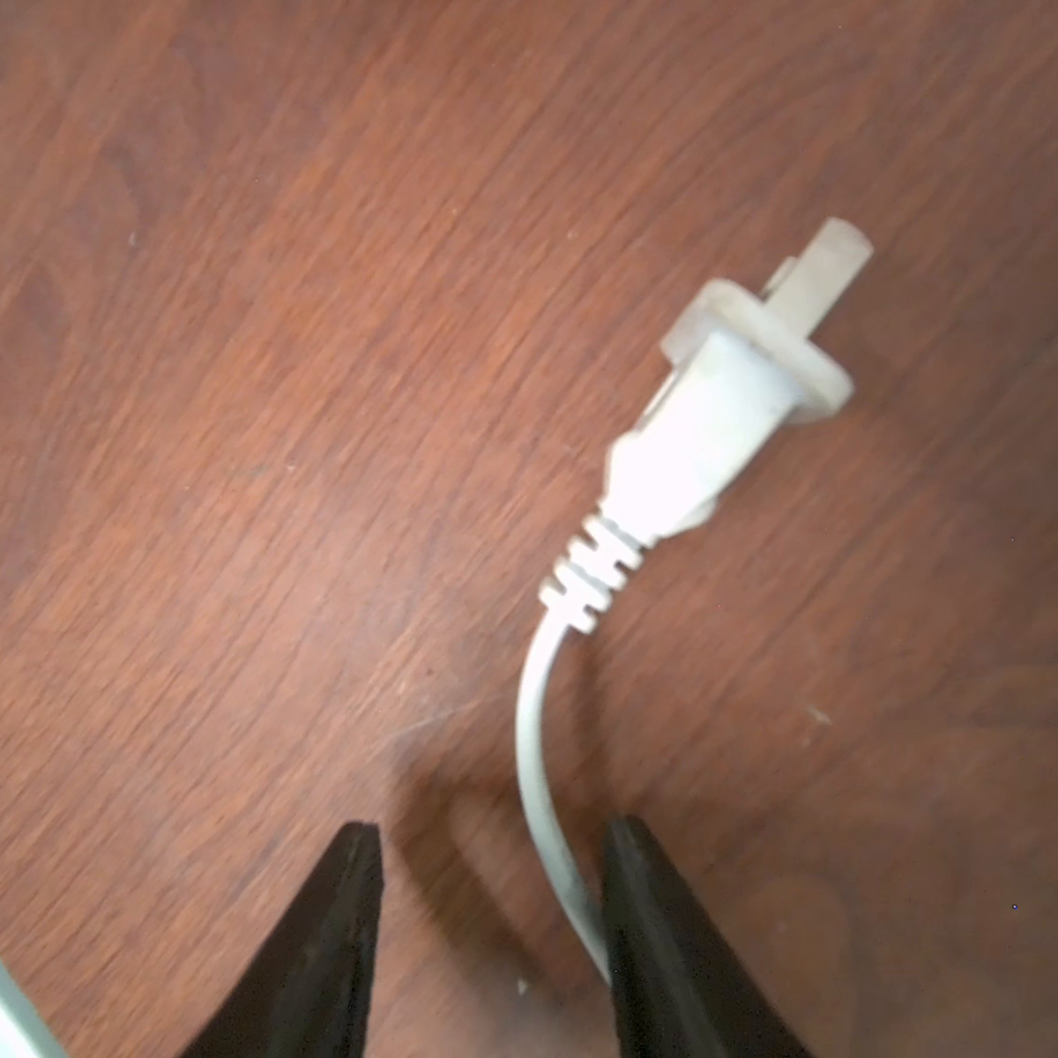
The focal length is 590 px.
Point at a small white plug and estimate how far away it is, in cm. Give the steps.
Location: (749, 380)
Edge pixels: (682, 314), (776, 428)
Size in pixels = √((776 − 682)² + (428 − 314)²) = 148 px
True size ≈ 2.1 cm
Distance from the camera = focal length × true size / size in pixels = 590 × 2.1 / 148 = 8.4 cm
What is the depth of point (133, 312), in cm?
11.3
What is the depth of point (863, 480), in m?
0.09
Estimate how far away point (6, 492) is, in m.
0.12
